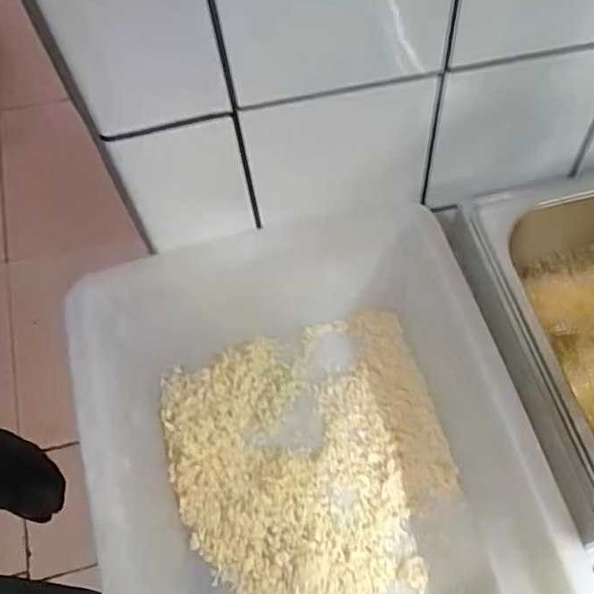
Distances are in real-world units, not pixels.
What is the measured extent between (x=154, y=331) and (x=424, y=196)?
11.24 inches

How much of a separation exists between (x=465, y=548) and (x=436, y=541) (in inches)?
1.06

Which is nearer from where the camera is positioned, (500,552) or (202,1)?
(202,1)

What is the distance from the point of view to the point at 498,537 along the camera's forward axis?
506mm

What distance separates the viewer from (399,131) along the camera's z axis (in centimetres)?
53.4

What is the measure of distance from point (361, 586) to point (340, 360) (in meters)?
0.231

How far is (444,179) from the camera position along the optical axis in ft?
1.947

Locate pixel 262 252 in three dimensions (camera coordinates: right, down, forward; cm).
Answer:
(-3.0, -3.9, 59.7)

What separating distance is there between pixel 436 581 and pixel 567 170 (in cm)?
42.6

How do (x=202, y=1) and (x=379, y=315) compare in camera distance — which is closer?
(x=202, y=1)

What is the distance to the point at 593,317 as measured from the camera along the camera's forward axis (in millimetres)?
545

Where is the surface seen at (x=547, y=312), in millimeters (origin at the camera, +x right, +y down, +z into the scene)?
(239, 15, 553)

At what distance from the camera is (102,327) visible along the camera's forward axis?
549mm

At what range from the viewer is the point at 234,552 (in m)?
0.522

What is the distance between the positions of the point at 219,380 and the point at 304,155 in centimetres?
23.8

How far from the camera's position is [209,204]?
540 mm

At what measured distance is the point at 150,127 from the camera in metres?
0.468

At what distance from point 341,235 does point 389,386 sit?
15.7cm

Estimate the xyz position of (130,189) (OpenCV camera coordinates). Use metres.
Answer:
(-0.127, -0.079, 0.513)

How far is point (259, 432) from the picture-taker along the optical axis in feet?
1.950

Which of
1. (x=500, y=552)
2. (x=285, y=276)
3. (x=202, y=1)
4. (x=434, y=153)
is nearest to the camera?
(x=202, y=1)

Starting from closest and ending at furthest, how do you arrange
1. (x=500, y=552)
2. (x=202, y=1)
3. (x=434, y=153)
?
(x=202, y=1)
(x=500, y=552)
(x=434, y=153)
